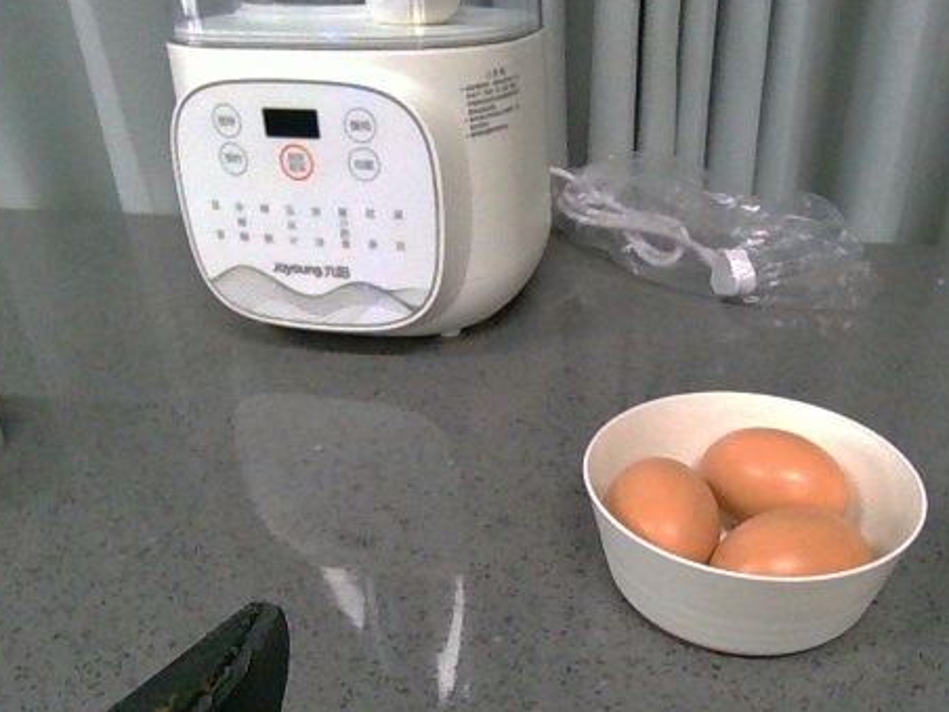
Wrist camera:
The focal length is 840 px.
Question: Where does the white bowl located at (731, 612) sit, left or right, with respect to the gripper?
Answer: right

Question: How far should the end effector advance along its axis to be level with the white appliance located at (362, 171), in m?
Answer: ~0.356 meters

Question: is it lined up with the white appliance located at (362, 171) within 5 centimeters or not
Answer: no

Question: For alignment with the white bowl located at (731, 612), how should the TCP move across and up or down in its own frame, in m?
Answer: 0.051 meters to the right, then 0.109 meters down

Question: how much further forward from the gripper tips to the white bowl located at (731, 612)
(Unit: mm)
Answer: ~125 millimeters

